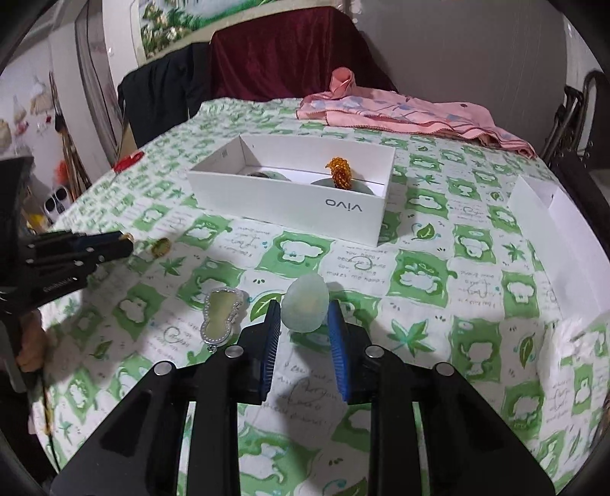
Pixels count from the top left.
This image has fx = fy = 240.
Not the pixel distance, the real one: how far is the surface at (x=245, y=179) from the pale green oval stone at (x=305, y=307), in cm? Answer in JSON.
Answer:
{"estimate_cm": 11.2}
What's the distance from my viewpoint to the pale green oval stone at (x=305, y=307), in cm? Answer in JSON.
Answer:
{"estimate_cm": 13.0}
Seen from the camera, which is farther off, the white box at (x=294, y=191) or the gourd pendant at (x=220, y=314)? Answer in JSON.
Answer:
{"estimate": "white box"}
Report the point-to-point distance between the surface at (x=443, y=176) and the white box at (x=294, y=191). Use cm. Answer in JSON.
Answer:
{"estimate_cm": 19.8}
Can you tell me which is farther away, the surface at (x=443, y=176) or the surface at (x=245, y=179)? Answer in JSON.
Answer:
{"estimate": "surface at (x=443, y=176)"}
I need to know which of the surface at (x=364, y=405) and the surface at (x=251, y=277) is farther from the camera. Answer in JSON.
Answer:
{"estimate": "surface at (x=251, y=277)"}
From where this photo was taken, how far away is the surface at (x=459, y=192), in cm? Answer in JSON.
Answer:
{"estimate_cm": 21.6}
